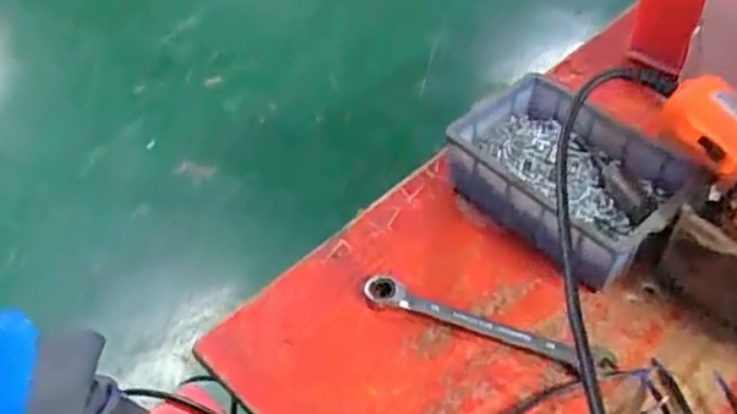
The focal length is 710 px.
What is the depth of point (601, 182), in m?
0.455
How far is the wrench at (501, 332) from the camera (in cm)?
43.2
